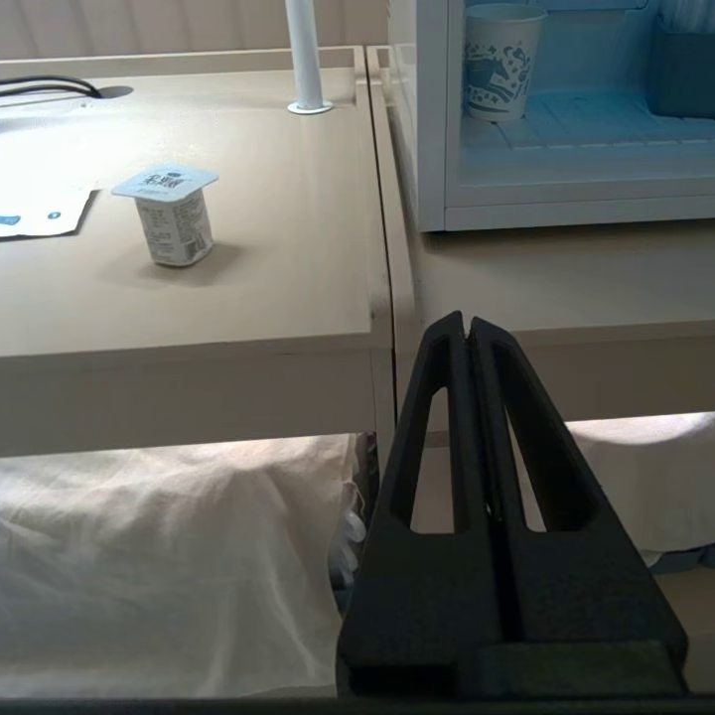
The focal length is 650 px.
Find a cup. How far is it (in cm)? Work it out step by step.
Position in the image: (168, 214)
Edge pixels: (164, 165), (164, 266)
Size in pixels = 266 - 165 = 101 px
Real size ~ 7.9 cm
Depth = focal length * real size / size in pixels = 650 * 7.9 / 101 = 50.8 cm
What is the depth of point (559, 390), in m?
0.496
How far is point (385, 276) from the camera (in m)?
0.453
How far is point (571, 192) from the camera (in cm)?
52.1
